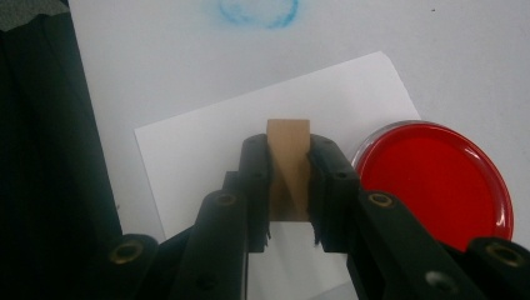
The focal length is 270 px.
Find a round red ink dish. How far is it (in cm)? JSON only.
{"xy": [438, 181], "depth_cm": 12.9}
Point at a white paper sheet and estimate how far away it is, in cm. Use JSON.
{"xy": [200, 144], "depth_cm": 13.6}
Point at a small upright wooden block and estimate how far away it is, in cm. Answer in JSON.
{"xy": [288, 163], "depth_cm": 9.5}
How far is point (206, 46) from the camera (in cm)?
15.2
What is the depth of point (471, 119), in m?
0.153
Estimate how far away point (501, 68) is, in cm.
16.4
